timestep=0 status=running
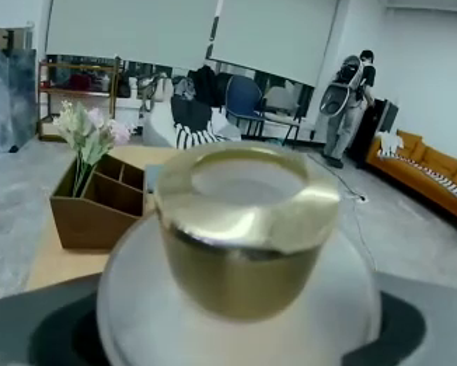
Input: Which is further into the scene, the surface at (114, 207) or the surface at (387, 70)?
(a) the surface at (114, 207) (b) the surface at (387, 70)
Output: (b)
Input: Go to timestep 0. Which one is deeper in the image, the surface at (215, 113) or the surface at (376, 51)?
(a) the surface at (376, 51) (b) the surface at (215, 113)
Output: (a)
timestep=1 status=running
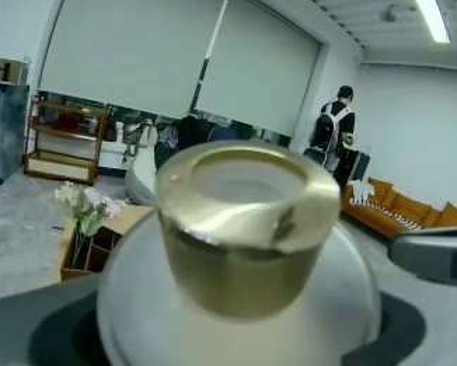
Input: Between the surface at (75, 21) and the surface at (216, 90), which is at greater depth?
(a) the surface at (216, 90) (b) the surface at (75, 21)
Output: (a)
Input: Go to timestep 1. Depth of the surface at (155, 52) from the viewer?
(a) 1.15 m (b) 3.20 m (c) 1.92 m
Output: (c)
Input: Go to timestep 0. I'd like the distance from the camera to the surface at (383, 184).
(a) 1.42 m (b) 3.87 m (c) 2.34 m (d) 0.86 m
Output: (c)
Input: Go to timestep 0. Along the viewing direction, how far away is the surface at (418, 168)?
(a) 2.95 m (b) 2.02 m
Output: (b)
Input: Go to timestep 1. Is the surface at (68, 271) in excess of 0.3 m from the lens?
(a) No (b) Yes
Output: (b)
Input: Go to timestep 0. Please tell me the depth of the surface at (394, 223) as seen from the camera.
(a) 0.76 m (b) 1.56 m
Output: (b)
